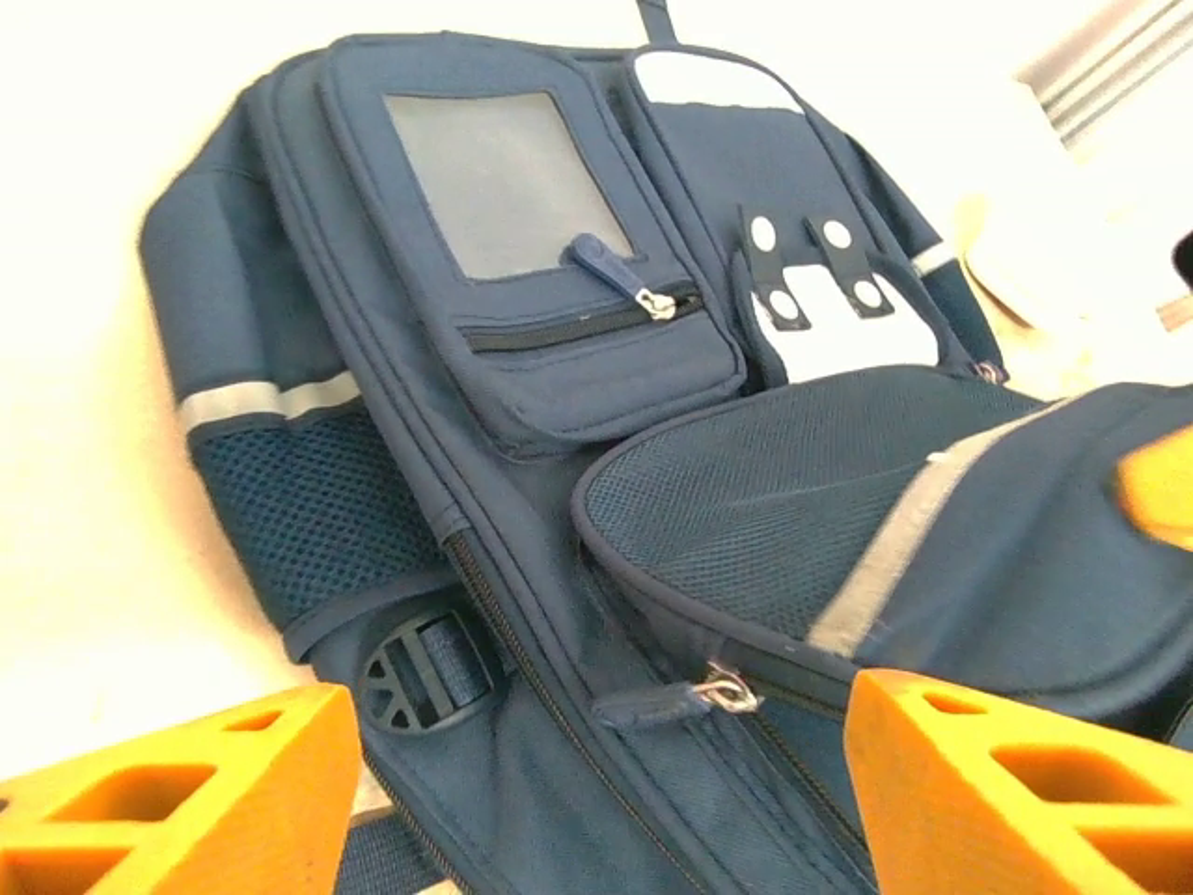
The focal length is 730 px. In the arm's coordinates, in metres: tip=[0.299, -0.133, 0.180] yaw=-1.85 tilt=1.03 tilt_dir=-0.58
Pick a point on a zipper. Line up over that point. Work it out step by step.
Zipper: pixel (474, 578)
Going straight down, the gripper lands at: (360, 789)
Gap right in the picture ~ 0.008 m
Gap up in the picture ~ 0.048 m
Picture right, in the arm's axes = (cos(yaw), sin(yaw)) = (cos(-1.85), sin(-1.85)) = (-0.276, -0.961)
Picture up, in the arm's axes = (-sin(yaw), cos(yaw)) = (0.961, -0.276)
Move = gap right * picture right + gap up * picture up = 0.008 * (-0.276, -0.961) + 0.048 * (0.961, -0.276) = (0.044, -0.021) m
Goal = tip + move = (0.299, -0.133) + (0.044, -0.021) = (0.343, -0.154) m
Length of the move = sqrt(0.044**2 + (-0.021)**2) = 0.049 m
Lined up to begin with (within 0.02 m)? 0.049 >= 0.02, so no
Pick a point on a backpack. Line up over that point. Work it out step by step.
Backpack: pixel (603, 418)
Going straight down, the gripper lands at: (360, 789)
Gap right in the picture ~ 0.043 m
Gap up in the picture ~ 0.102 m
Picture right, in the arm's axes = (cos(yaw), sin(yaw)) = (cos(-1.85), sin(-1.85)) = (-0.276, -0.961)
Picture up, in the arm's axes = (-sin(yaw), cos(yaw)) = (0.961, -0.276)
Move = gap right * picture right + gap up * picture up = 0.043 * (-0.276, -0.961) + 0.102 * (0.961, -0.276) = (0.086, -0.069) m
Goal = tip + move = (0.299, -0.133) + (0.086, -0.069) = (0.385, -0.202) m
Length of the move = sqrt(0.086**2 + (-0.069)**2) = 0.110 m
Lined up to begin with (within 0.02 m)? 0.110 >= 0.02, so no
